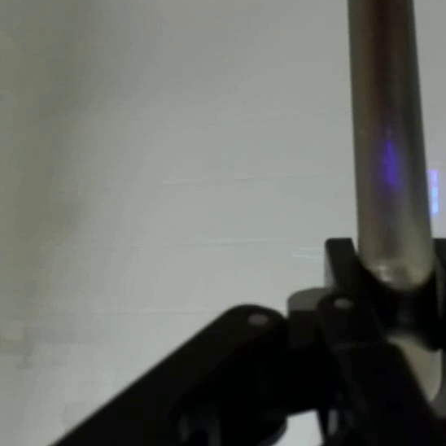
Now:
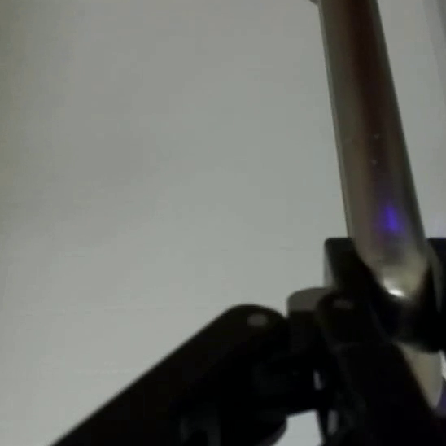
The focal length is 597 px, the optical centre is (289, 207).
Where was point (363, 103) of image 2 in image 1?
moved
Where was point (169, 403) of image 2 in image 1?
on the gripper
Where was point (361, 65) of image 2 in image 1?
moved
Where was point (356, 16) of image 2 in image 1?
moved
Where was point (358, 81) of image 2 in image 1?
moved
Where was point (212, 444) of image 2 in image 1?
on the gripper
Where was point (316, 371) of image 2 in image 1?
on the gripper
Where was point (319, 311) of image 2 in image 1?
on the gripper
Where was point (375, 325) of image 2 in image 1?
on the gripper
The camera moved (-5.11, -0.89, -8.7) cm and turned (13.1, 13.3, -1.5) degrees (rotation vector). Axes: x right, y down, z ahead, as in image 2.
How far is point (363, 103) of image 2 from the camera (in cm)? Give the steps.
Same point in image 1: it moved, so can't triangulate
Estimated depth ≈ 15.0 cm
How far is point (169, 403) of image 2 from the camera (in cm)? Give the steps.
Same point in image 1: it moves with the camera, so can't triangulate
Estimated depth ≈ 9.7 cm
